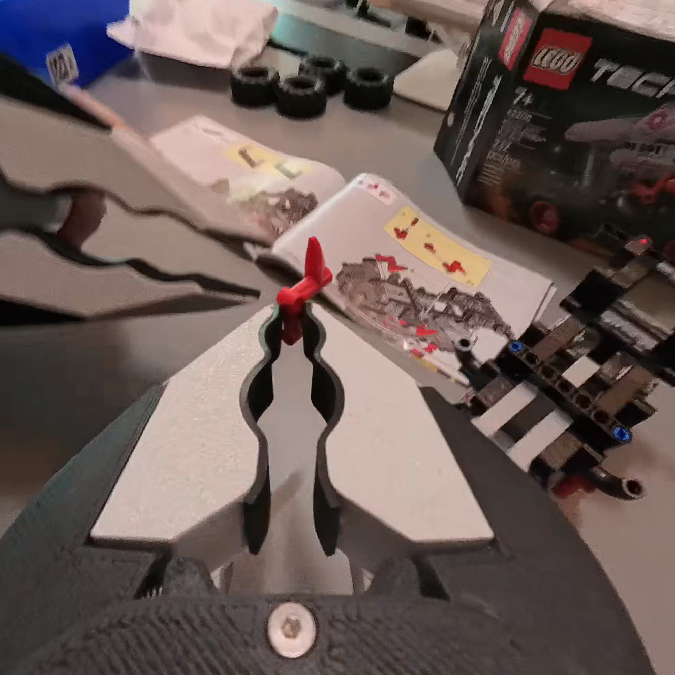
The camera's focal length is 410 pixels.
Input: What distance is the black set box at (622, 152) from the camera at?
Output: 30.3 cm
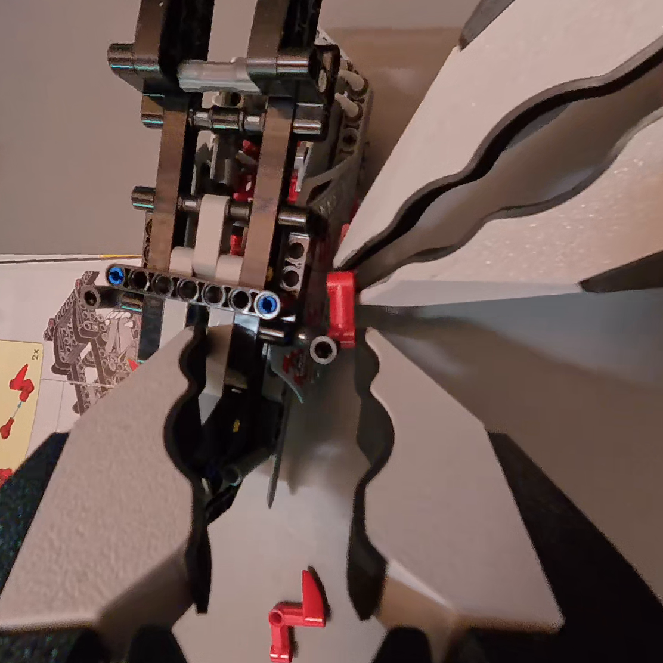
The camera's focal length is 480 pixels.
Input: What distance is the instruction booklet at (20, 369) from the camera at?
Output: 23.8 cm
